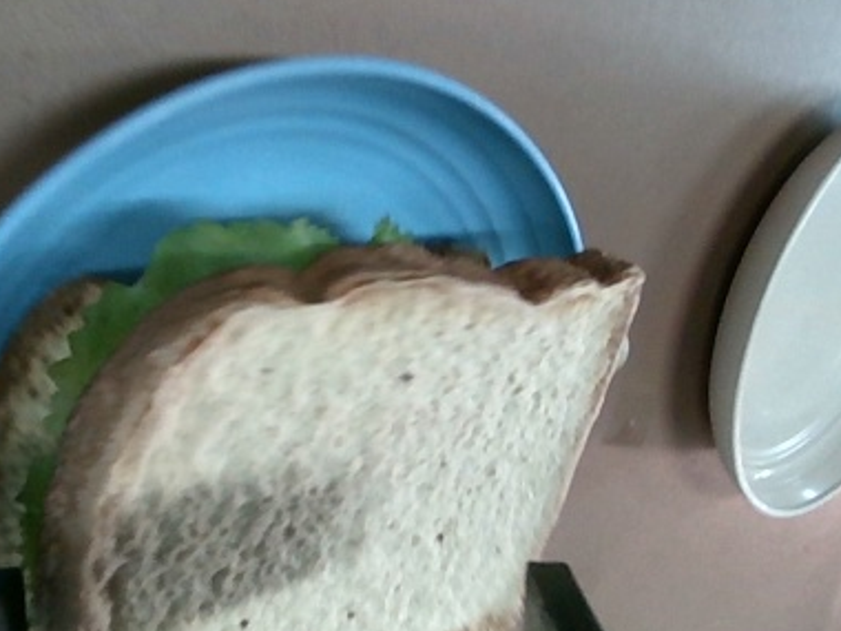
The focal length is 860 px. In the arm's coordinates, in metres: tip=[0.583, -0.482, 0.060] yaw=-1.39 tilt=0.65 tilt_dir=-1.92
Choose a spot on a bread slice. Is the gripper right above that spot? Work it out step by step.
Bread slice: at (315, 468)
Spot straight below the gripper: (259, 561)
Gap right in the picture ~ 0.013 m
Gap up in the picture ~ 0.017 m
Picture right, in the arm's axes = (cos(yaw), sin(yaw)) = (cos(-1.39), sin(-1.39)) = (0.180, -0.984)
Picture up, in the arm's axes = (-sin(yaw), cos(yaw)) = (0.984, 0.180)
Move = gap right * picture right + gap up * picture up = 0.013 * (0.180, -0.984) + 0.017 * (0.984, 0.180) = (0.019, -0.010) m
New position = tip + move = (0.583, -0.482) + (0.019, -0.010) = (0.602, -0.492) m
Distance to move = sqrt(0.019**2 + (-0.010)**2) = 0.021 m
Lined up (within 0.02 m)? 0.021 >= 0.02, so no
